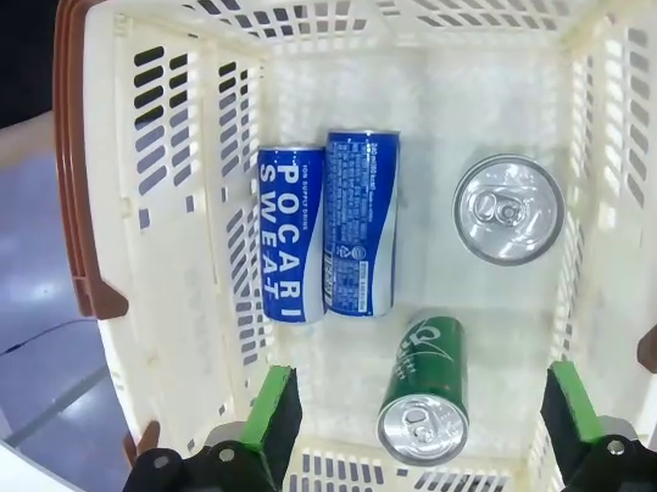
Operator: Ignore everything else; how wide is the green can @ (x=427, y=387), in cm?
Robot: 4.7 cm
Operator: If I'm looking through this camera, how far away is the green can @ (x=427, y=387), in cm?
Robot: 24.2 cm
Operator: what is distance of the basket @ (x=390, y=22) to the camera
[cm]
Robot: 24.0 cm
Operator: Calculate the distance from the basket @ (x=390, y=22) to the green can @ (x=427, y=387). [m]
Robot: 0.215 m
